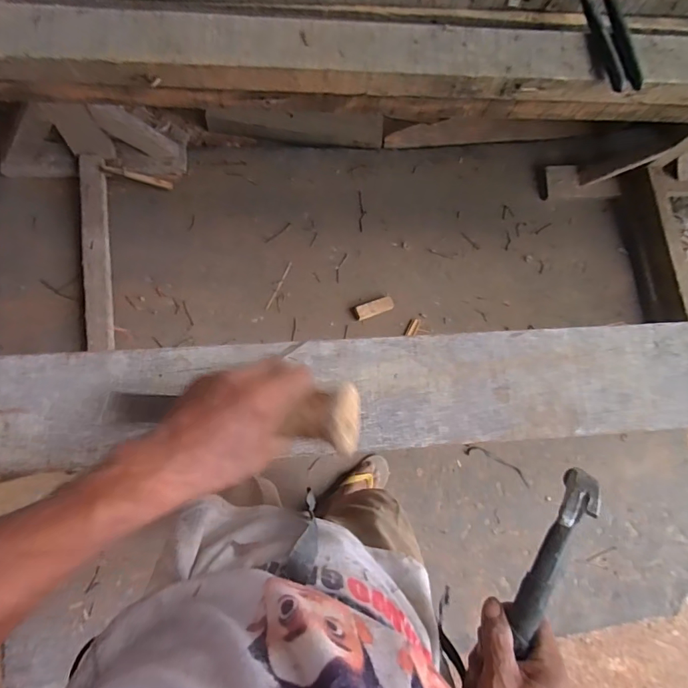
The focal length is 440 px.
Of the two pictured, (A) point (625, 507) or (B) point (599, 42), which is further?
(A) point (625, 507)

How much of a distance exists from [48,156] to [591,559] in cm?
184.6

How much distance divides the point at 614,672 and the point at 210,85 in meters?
1.67

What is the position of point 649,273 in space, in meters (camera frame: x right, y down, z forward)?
(0.925, -0.214, 1.366)

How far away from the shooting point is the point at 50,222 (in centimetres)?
117.1

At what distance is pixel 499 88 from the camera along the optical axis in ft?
1.69

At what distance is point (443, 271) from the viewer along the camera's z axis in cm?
133.2

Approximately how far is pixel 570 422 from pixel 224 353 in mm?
360

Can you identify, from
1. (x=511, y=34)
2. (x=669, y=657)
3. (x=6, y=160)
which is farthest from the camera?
(x=669, y=657)

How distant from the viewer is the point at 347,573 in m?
0.41

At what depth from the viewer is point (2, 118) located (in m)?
1.14

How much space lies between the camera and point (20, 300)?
115.5cm

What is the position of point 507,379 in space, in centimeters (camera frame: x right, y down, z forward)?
(17.0, 3.7, 46.5)

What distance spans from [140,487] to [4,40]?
47.5cm

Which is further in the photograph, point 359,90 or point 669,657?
point 669,657

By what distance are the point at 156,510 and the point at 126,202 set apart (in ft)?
3.73

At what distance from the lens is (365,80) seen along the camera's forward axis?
0.50 metres

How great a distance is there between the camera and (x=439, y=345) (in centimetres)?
46.6

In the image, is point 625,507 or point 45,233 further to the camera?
point 625,507

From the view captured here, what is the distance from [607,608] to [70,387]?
149.1 cm

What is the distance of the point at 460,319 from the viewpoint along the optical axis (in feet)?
4.32

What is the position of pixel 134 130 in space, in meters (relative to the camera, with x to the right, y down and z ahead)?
(-0.528, -0.535, 1.120)

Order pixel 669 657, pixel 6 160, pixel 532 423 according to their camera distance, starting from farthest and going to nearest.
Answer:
1. pixel 669 657
2. pixel 6 160
3. pixel 532 423
